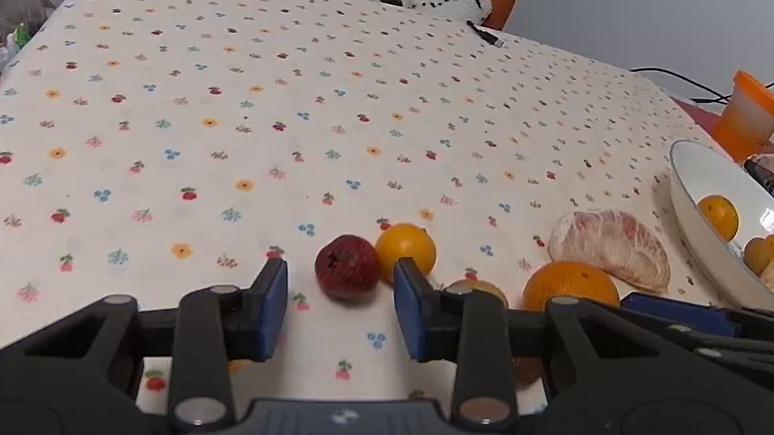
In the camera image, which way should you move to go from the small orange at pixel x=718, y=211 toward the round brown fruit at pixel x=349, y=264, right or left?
Left
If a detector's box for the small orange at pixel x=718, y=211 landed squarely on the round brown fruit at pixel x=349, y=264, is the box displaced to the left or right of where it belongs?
Left
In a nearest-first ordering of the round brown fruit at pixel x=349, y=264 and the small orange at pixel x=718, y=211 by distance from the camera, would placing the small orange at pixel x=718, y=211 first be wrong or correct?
Wrong
